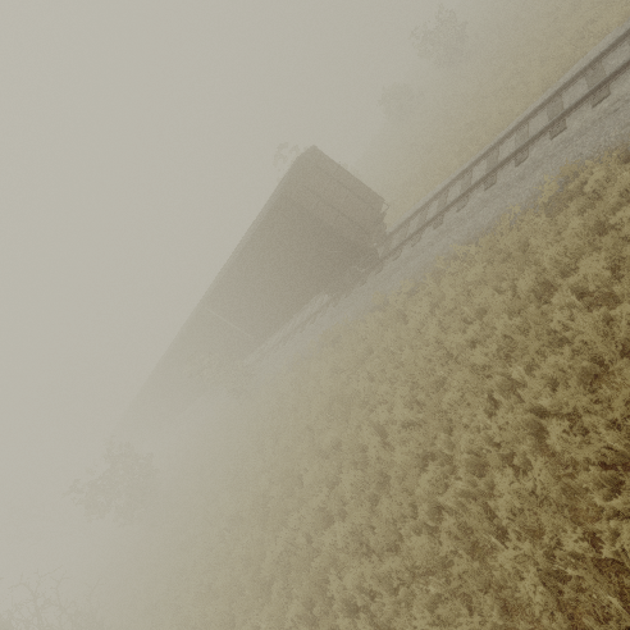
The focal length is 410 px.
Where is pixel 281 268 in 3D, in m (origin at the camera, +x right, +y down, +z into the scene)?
(-1.42, -1.98, 16.77)

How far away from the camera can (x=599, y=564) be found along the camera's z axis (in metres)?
5.33

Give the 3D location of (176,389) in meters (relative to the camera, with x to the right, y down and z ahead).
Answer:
(-10.52, 5.54, 30.88)

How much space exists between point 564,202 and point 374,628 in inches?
373

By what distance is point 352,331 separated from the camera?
16021 mm

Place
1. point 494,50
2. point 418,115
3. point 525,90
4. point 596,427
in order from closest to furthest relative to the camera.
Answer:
point 596,427 < point 525,90 < point 494,50 < point 418,115

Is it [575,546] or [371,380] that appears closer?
[575,546]

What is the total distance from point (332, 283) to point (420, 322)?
19.7 ft

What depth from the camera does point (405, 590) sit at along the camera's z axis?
728cm

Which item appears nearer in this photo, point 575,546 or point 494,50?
point 575,546

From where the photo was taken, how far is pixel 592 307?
7293mm

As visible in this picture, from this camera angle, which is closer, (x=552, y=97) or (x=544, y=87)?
(x=552, y=97)

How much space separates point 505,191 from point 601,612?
939cm

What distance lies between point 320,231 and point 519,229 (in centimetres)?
672

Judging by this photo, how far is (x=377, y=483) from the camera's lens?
987cm

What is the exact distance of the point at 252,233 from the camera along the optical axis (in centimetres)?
1570

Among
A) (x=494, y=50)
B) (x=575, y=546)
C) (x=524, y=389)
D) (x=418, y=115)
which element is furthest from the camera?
(x=418, y=115)

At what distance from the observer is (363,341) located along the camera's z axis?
14303 mm

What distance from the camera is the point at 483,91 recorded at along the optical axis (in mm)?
19052

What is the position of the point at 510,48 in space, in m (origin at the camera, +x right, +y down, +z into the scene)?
(9.26, -12.74, 19.09)

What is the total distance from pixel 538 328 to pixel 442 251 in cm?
534
